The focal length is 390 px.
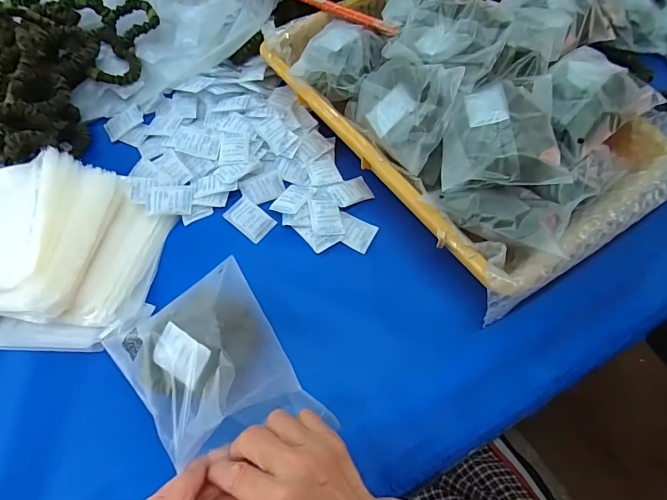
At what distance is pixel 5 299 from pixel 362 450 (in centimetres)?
33.6

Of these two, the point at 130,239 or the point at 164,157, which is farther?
the point at 164,157

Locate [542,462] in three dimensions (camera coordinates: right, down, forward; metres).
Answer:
(0.497, 0.505, 0.935)

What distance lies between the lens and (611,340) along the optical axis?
34.4 cm

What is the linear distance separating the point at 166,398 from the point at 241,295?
9.6 cm

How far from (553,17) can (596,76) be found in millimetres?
83

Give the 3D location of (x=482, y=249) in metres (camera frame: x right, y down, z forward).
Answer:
(0.130, 0.000, 0.342)

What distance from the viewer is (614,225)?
1.145 ft

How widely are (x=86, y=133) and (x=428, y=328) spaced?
17.91 inches

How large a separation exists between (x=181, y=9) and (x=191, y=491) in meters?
0.58

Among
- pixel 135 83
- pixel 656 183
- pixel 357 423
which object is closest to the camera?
pixel 357 423

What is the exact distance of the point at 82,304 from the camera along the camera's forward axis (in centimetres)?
35.3

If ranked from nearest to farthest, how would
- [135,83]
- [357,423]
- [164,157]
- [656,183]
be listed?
[357,423] → [656,183] → [164,157] → [135,83]

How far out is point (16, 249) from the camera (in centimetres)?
34.9

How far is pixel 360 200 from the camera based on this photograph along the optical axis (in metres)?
0.42

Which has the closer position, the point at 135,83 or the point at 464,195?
the point at 464,195

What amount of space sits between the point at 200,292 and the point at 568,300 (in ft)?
1.10

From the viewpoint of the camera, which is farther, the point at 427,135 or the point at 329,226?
the point at 329,226

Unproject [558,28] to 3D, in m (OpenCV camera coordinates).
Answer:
(0.229, -0.226, 0.401)

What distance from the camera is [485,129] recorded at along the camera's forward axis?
0.35 m

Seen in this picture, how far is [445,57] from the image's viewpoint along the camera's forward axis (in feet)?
1.26

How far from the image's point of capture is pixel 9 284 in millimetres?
343

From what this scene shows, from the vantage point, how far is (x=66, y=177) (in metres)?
0.39
